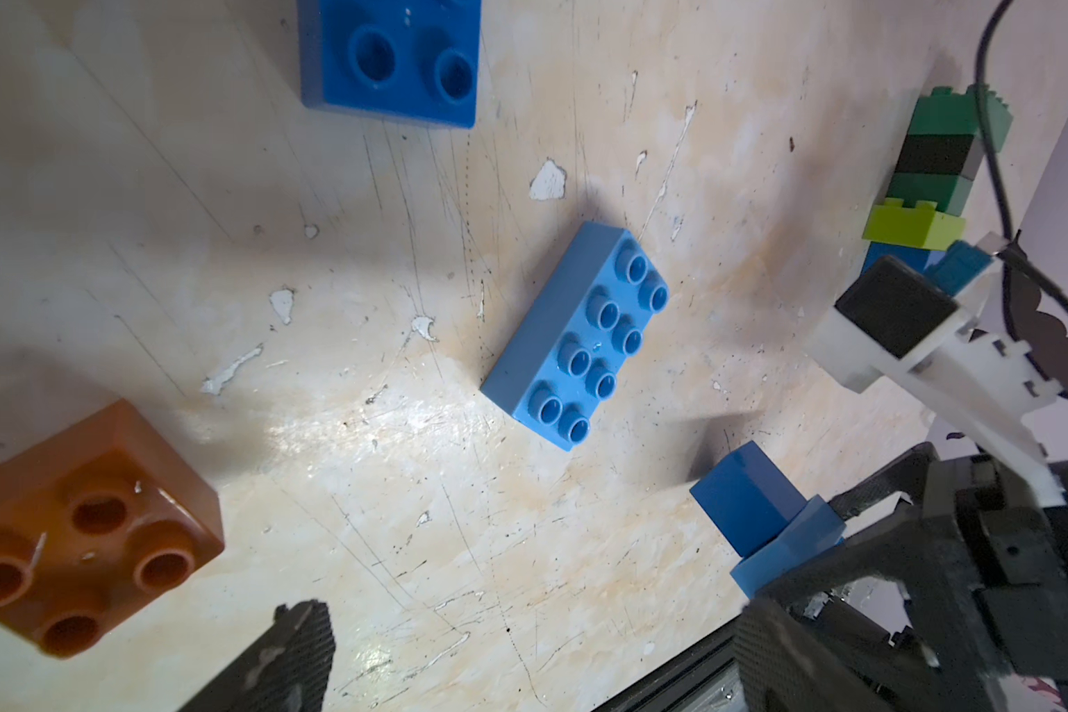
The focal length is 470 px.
Depth of the brown square brick seen at (66, 537) from the viewer?
Answer:
83 millimeters
Roughly how far is the blue square brick seen at (393, 38) from the brown square brick seen at (66, 537) in the actual scene?
Answer:
102 millimeters
Is the breadth of the light blue oblong brick seen at (578, 335) smaller than 20 millimeters? Answer yes or no.
Answer:
No
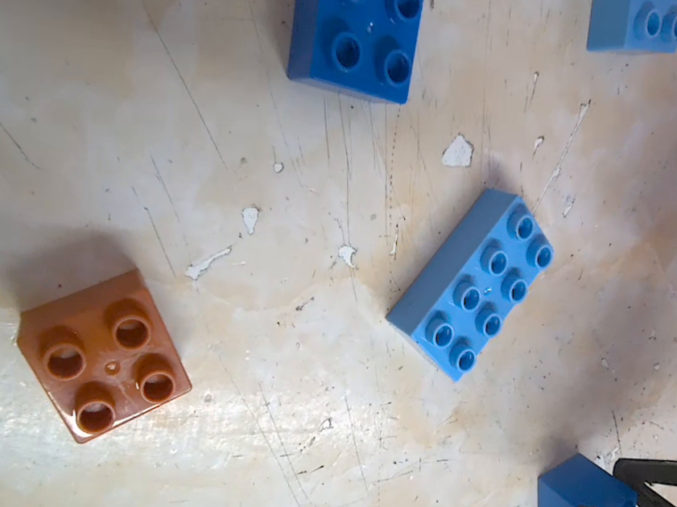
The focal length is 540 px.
Depth of the blue square brick seen at (354, 22) from the viewer?
Answer:
147 millimeters
Roughly how far is the light blue oblong brick seen at (473, 282) from the brown square brick seen at (102, 359) in the actual scene?
Answer:
121 millimeters
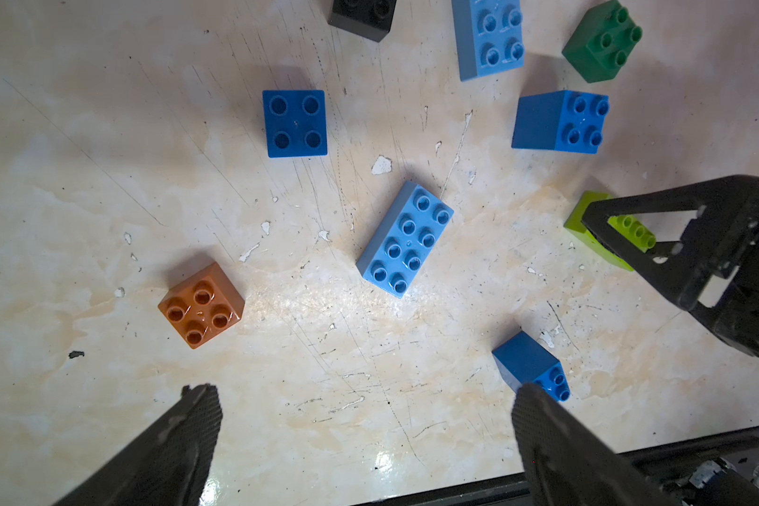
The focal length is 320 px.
Depth of the blue square brick seen at (294, 123) from the viewer?
Answer:
163 millimeters
Roughly how far is the brown brick seen at (201, 304) from the blue square brick seen at (294, 123) in the actual scene?
Answer:
103 millimeters
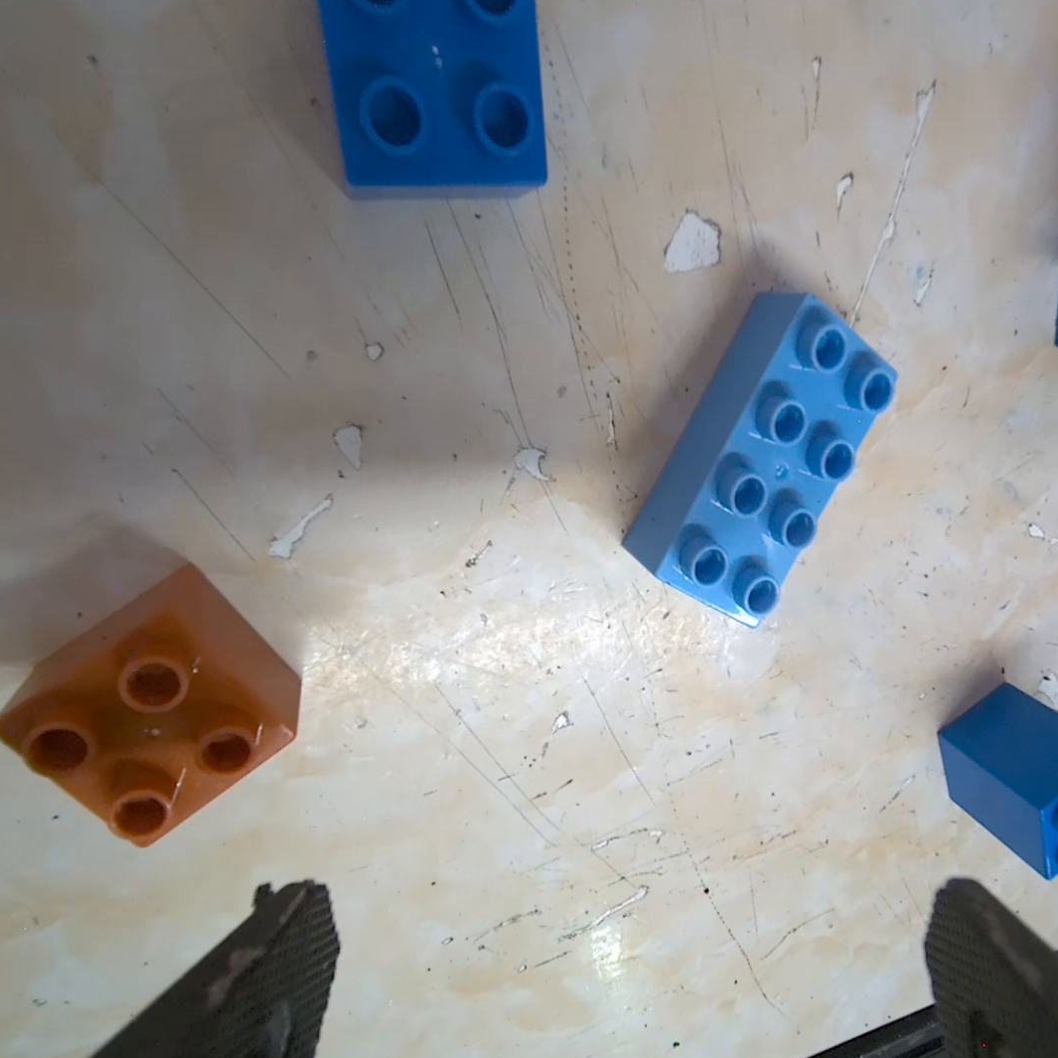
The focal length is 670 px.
Depth of the lego bricks from the viewer?
Answer:
141 millimeters
